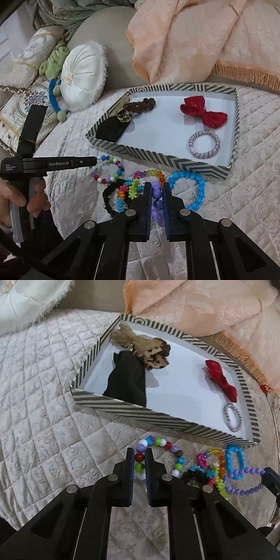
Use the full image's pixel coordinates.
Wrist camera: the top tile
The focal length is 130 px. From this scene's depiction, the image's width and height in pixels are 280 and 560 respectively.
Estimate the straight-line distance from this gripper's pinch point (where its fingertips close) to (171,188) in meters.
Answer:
0.065

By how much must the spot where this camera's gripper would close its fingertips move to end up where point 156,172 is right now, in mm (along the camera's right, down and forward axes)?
(12, 2, 81)

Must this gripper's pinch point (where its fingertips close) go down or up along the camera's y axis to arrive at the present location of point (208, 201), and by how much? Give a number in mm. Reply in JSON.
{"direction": "down", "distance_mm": 33}

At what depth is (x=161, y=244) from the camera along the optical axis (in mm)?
127

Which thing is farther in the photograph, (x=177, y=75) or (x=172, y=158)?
(x=177, y=75)

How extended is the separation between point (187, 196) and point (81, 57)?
66.9 cm

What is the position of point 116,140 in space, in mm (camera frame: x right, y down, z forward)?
(-54, 1, 303)

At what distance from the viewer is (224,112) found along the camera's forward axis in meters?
0.243

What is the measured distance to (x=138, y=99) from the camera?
0.420 meters

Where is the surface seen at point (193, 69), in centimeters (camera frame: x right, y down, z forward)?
(15.8, -22.5, 34.7)

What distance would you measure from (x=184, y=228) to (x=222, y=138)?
0.196 metres

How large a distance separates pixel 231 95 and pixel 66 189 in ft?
1.497

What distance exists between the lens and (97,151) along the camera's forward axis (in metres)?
0.321

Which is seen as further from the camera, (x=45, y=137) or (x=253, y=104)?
(x=45, y=137)

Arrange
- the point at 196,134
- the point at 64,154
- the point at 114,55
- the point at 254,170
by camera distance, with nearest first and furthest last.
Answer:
the point at 254,170 < the point at 196,134 < the point at 64,154 < the point at 114,55

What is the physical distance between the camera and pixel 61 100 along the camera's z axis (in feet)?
2.304

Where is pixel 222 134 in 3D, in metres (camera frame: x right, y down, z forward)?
(0.148, -0.013, 0.207)

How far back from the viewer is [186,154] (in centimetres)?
21.1

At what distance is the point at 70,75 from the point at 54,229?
0.667 meters

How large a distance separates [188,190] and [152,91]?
315 mm

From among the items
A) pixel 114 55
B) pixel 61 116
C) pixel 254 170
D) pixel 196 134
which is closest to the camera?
pixel 254 170

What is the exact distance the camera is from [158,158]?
20.1 cm

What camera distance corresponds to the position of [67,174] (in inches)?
11.96

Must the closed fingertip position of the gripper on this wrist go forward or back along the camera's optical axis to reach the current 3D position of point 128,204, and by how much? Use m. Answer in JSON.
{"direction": "forward", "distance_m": 0.048}

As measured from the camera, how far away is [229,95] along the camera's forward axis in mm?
258

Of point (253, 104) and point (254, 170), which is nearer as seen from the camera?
point (254, 170)

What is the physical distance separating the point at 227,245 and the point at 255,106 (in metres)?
0.326
